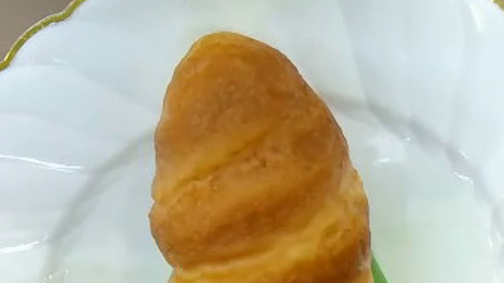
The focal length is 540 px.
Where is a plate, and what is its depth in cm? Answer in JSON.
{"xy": [477, 140], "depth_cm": 13.6}
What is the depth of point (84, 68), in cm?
13.0
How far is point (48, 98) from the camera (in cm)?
13.2
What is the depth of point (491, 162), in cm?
13.7
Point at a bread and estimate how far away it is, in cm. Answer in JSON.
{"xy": [257, 213], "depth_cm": 10.7}
